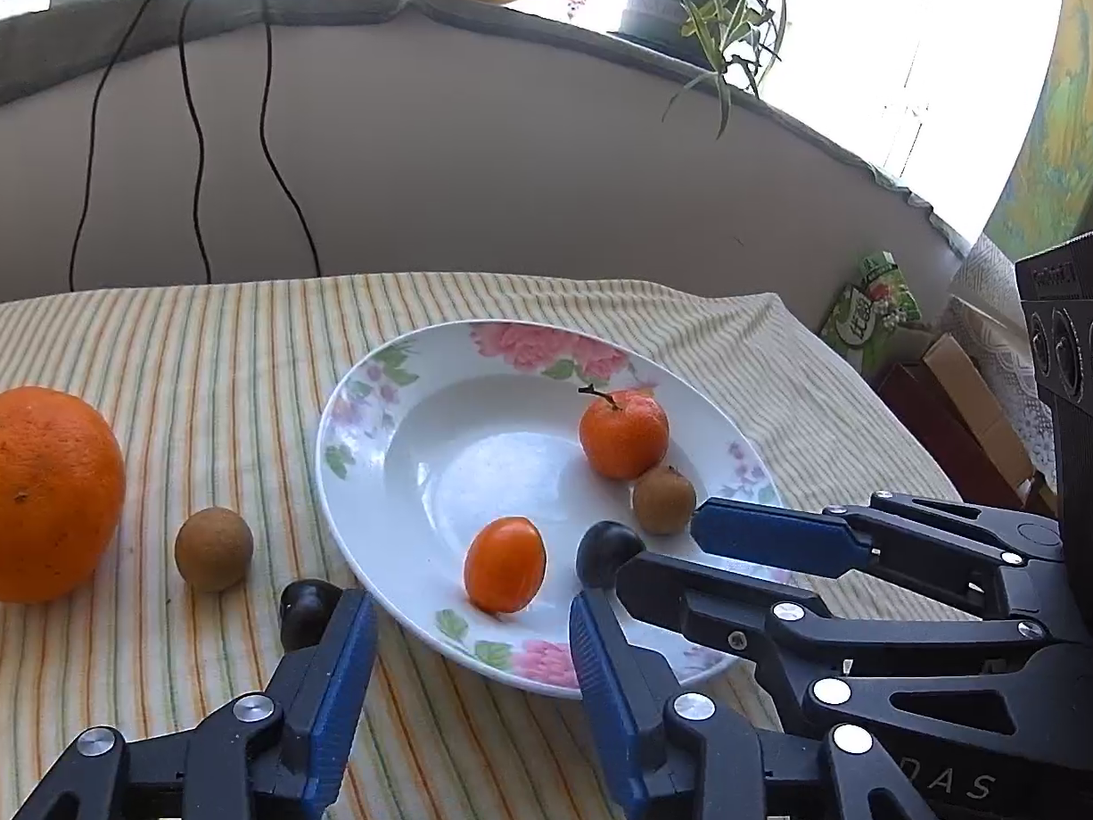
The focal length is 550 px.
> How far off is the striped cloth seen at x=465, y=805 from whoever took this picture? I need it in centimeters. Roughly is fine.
13 cm
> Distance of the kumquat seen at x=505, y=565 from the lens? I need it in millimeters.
152 mm
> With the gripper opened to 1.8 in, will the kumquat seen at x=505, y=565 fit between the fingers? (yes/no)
yes
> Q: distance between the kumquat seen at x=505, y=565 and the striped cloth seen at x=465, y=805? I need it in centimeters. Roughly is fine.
7 cm
